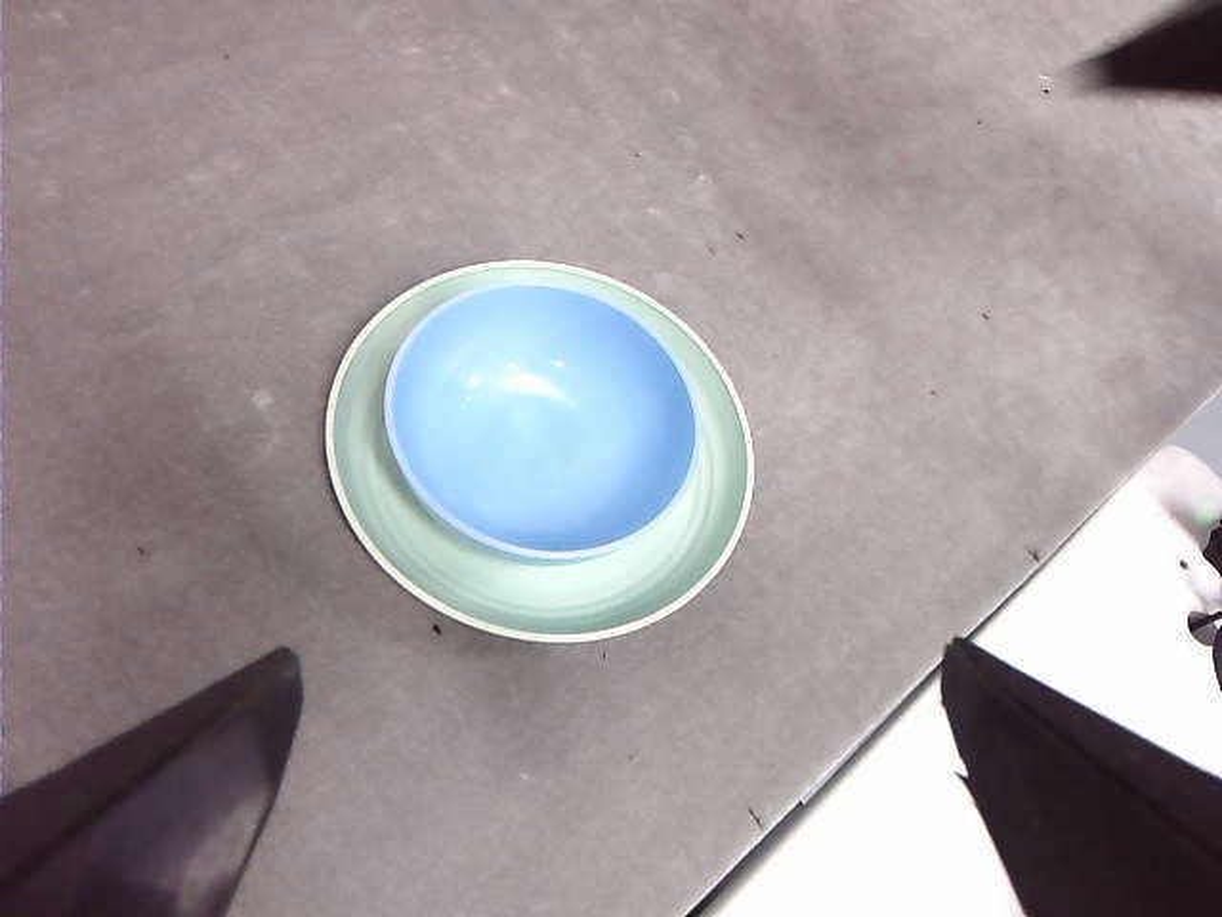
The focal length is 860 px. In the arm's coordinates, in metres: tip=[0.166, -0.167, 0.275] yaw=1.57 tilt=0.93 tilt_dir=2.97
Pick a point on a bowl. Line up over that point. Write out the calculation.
Bowl: pixel (541, 411)
Where the gripper would land: (486, 881)
Error right in the image: about 0.009 m
Error up in the image: about 0.211 m
Image right, in the arm's axes = (cos(yaw), sin(yaw)) = (cos(1.57), sin(1.57)) = (0.001, 1.000)
Image up, in the arm's axes = (-sin(yaw), cos(yaw)) = (-1.000, 0.001)
Move = error right * image right + error up * image up = 0.009 * (0.001, 1.000) + 0.211 * (-1.000, 0.001) = (-0.211, 0.009) m
Goal = tip + move = (0.166, -0.167) + (-0.211, 0.009) = (-0.045, -0.158) m
Distance to move = sqrt((-0.211)^2 + 0.009^2) = 0.211 m
Lined up before moving (within 0.02 m)? 0.211 >= 0.02, so no
